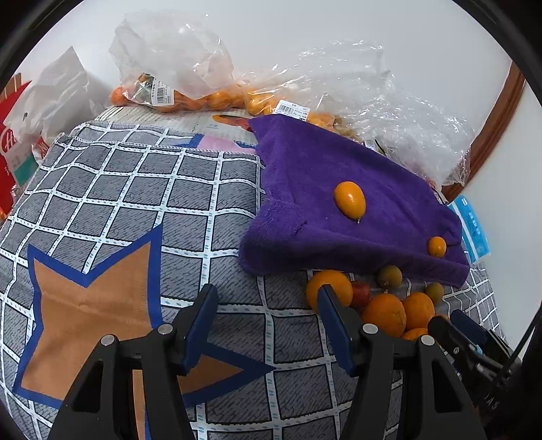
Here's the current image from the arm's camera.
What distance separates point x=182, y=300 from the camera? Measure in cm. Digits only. 11.7
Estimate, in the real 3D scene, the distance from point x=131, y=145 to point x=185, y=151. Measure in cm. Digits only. 6.7
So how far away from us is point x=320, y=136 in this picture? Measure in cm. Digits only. 27.1
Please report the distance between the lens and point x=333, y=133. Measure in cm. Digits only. 27.4
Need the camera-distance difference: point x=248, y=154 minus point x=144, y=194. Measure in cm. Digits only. 6.8
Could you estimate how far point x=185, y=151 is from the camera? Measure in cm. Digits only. 20.0
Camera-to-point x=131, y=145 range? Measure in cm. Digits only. 18.1
